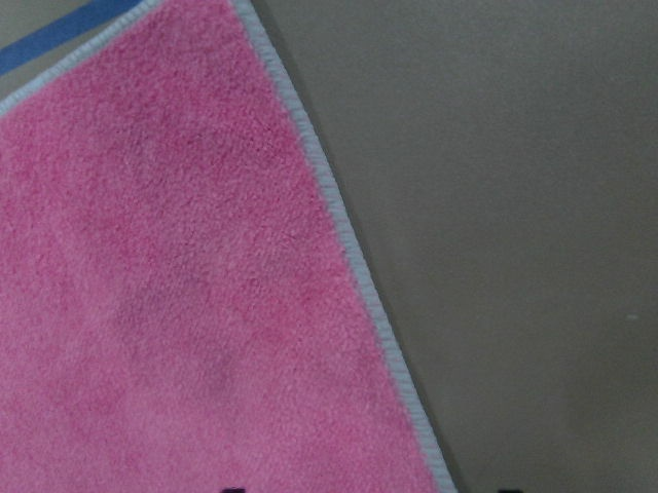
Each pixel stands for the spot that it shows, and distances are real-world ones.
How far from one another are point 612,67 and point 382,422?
0.459 ft

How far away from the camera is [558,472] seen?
161 mm

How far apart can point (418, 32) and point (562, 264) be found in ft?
0.30

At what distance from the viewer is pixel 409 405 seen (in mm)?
169

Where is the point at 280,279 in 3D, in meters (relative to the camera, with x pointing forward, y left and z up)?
(0.177, 0.018, -0.013)

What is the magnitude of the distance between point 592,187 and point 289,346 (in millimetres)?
117

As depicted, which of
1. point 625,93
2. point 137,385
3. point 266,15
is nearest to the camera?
point 625,93

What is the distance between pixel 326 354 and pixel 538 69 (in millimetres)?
120

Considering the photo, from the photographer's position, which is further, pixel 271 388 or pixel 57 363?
pixel 57 363

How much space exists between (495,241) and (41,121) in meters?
0.19

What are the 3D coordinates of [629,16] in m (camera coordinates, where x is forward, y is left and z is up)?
(0.144, -0.092, 0.070)

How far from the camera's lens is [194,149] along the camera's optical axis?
181 millimetres

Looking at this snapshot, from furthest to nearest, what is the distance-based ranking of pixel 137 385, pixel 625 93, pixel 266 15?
pixel 137 385, pixel 266 15, pixel 625 93

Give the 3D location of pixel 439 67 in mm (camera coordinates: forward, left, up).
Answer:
(159, -37, 60)

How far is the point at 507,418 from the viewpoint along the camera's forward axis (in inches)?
6.43

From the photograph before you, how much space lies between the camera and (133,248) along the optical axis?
19.1 centimetres

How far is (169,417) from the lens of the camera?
0.19 metres

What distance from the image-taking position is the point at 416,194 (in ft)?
0.54

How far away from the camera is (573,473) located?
160mm

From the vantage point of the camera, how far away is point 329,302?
17.2 cm

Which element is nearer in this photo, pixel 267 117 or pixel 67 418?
pixel 267 117

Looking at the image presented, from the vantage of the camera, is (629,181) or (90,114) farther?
(90,114)

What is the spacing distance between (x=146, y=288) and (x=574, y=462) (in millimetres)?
169
